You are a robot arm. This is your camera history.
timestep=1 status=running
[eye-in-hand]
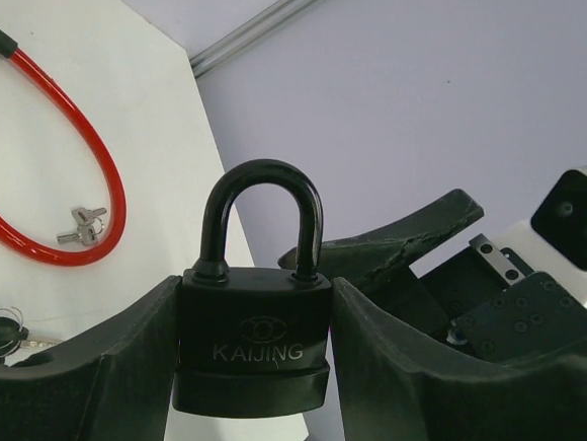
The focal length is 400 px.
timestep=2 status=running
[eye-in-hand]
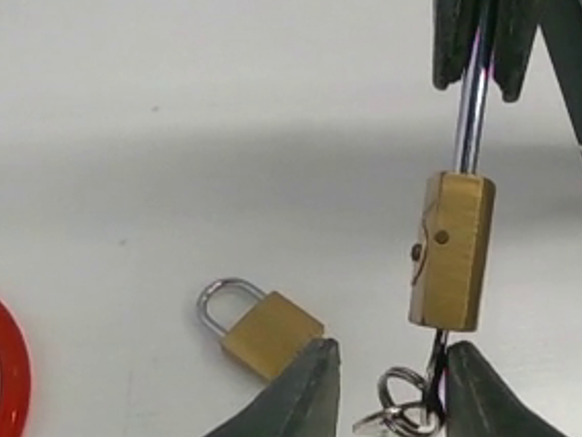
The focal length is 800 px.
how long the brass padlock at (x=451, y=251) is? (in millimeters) 26 millimeters
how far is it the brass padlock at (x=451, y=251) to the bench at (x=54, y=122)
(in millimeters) 377 millimeters
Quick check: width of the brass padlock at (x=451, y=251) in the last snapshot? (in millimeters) 12 millimeters
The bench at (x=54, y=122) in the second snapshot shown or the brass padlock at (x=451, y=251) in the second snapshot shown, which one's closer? The brass padlock
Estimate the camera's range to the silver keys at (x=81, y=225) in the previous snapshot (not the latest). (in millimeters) 362 millimeters
